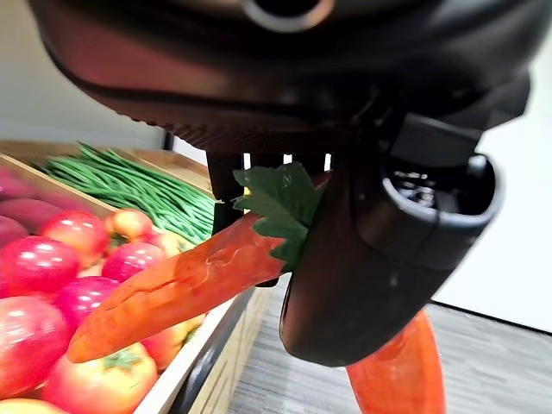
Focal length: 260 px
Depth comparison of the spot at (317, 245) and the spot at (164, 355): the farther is the spot at (164, 355).
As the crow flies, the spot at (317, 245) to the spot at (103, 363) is 7.9 inches.
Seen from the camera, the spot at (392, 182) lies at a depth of 2.2 inches.
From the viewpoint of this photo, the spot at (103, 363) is 7.3 inches away.
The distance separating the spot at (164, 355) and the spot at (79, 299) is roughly 3.5 inches.
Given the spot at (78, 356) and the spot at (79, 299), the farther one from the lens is the spot at (79, 299).
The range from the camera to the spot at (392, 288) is 2.6 inches.
